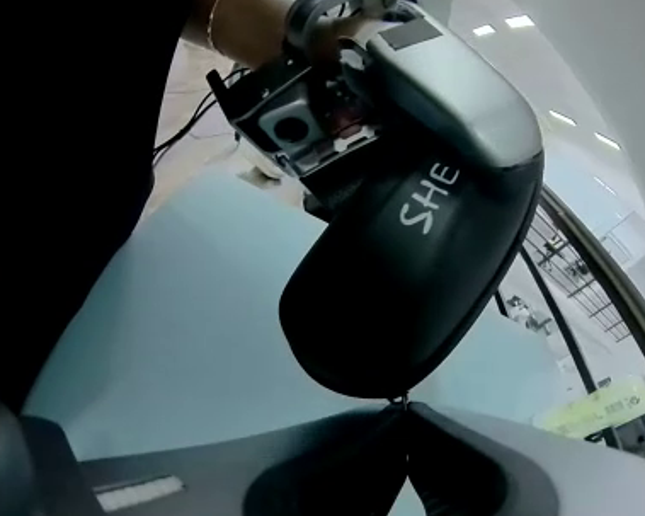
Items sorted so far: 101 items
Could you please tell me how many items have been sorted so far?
101 items
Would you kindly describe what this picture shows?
A tilted close-up view shows a rounded black and silver object with pale lettering above dark gripper tips, with a person's arm at the top and a pale blue surface behind.
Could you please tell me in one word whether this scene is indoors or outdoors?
Indoors
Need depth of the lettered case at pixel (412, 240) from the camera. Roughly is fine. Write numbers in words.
four inches
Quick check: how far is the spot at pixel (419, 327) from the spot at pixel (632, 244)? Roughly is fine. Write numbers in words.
two hundred forty-six inches
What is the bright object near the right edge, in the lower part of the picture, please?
A yellow-green printed strip
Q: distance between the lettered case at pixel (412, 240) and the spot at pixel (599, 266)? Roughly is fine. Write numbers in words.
thirty-three inches
